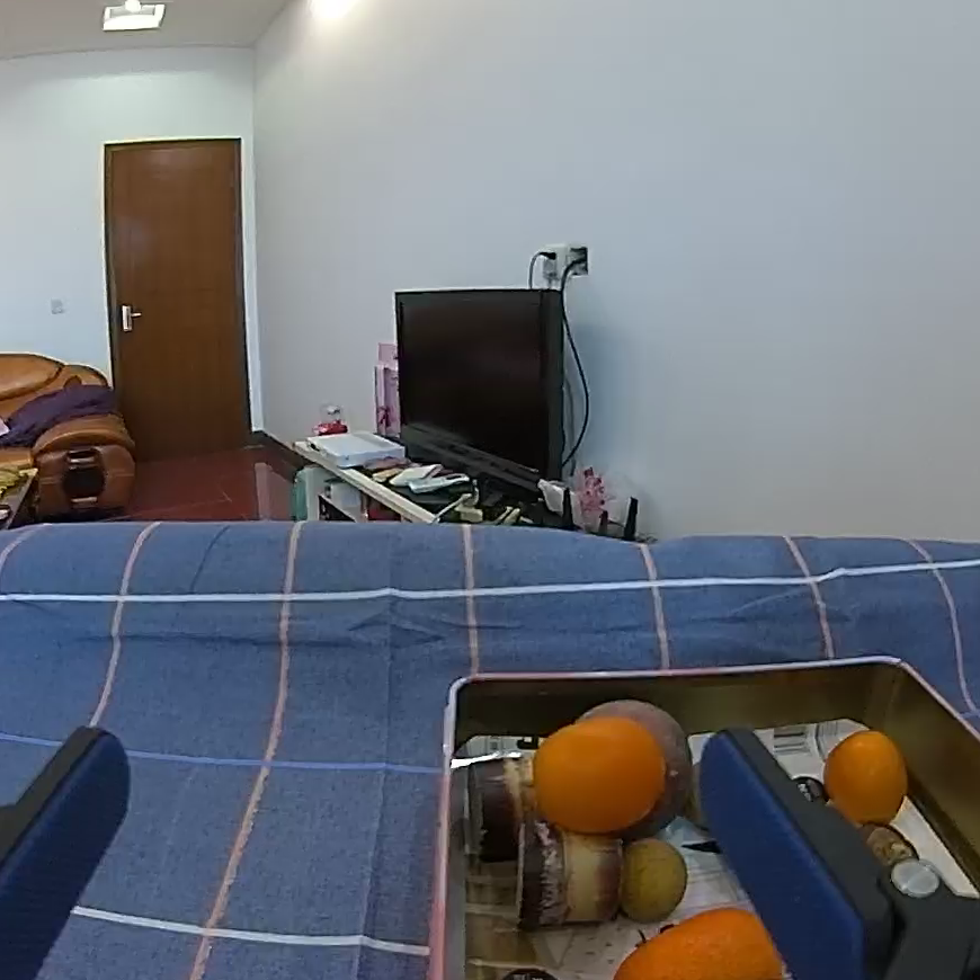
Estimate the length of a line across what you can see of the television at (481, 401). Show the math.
True size ≈ 48.2 cm
Edge pixels: (479, 290), (484, 476)
Size in the image = √((484 − 479)² + (476 − 290)²) = 186 px
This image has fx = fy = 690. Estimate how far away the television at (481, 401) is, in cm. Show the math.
Depth = focal length × true size / size in the image = 690 × 48.2 / 186 = 178.8 cm
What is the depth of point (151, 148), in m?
3.581
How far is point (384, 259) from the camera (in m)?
2.475
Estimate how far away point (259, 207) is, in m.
3.839
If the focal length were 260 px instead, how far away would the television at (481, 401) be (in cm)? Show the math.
Depth = focal length × true size / size in the image = 260 × 48.2 / 186 = 67.4 cm
